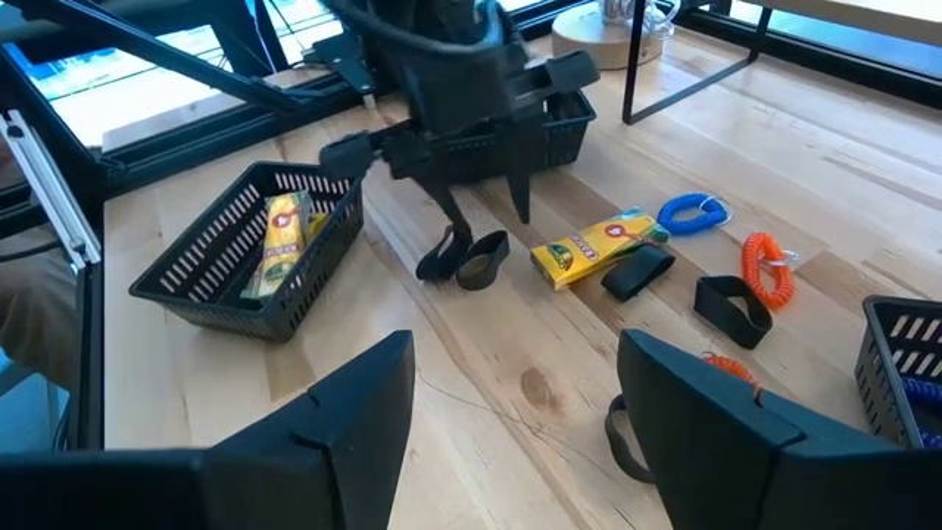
To pass between the orange coil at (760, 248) and the yellow packet at (577, 255) without going around either, which side of the yellow packet at (577, 255) should the fingers skim past, right or left?
(A) left
(B) right
B
In an image editor, if I drag the gripper horizontally until it overlaps the orange coil, which direction, left or right, do I drag?
(A) right
(B) left
A
In the camera image, does the yellow packet at (577, 255) fail to be on the gripper's right?
(A) yes
(B) no
B
